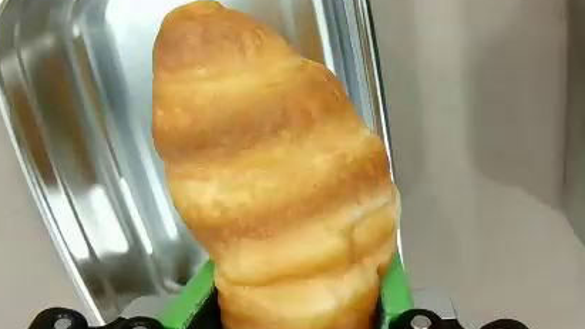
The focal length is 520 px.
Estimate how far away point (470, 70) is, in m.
0.218
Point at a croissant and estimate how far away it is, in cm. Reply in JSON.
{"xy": [269, 190], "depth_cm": 10.5}
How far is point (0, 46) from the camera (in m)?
0.153
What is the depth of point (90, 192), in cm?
20.5
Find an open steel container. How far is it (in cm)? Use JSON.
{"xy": [59, 97], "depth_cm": 19.3}
